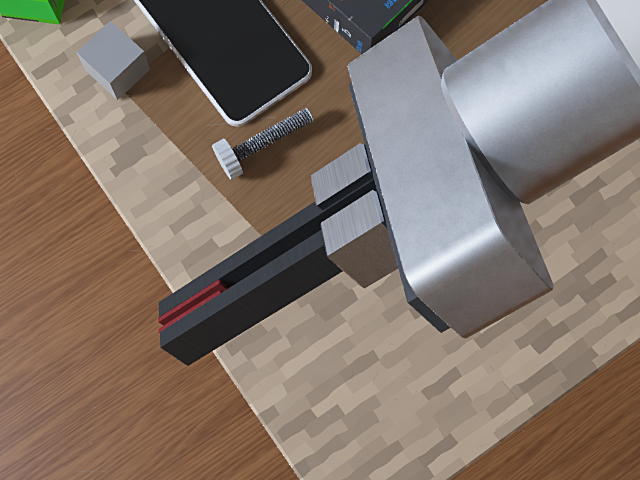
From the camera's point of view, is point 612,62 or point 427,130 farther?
point 427,130

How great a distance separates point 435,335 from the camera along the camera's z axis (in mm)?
765

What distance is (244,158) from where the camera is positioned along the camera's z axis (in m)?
0.78

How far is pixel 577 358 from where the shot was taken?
2.504ft

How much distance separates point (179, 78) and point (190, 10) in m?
0.05

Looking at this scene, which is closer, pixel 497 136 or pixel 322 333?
pixel 497 136

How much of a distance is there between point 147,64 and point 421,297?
0.48 m

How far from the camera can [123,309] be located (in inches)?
62.66

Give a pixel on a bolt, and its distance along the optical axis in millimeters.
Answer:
(257, 142), 774 millimeters

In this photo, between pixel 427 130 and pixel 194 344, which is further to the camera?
pixel 194 344

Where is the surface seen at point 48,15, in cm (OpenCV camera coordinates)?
(-20.3, -16.8, 79.9)

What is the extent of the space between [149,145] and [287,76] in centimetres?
11.5

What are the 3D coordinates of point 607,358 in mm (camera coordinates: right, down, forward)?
(206, 85, 764)

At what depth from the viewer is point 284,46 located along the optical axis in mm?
802

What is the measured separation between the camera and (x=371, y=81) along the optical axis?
443 millimetres

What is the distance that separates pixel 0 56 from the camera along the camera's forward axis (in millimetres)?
1680

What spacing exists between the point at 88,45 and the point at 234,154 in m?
0.13

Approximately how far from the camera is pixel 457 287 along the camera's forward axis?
14.49 inches
